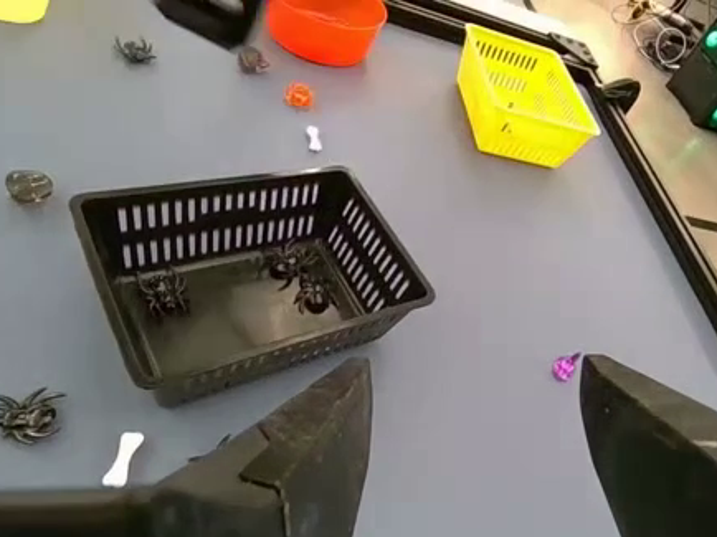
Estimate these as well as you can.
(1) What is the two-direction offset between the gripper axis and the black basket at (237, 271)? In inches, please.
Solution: Left 4.8 inches, then down 1.8 inches
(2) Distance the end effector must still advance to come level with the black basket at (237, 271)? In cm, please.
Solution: 21.4 centimeters
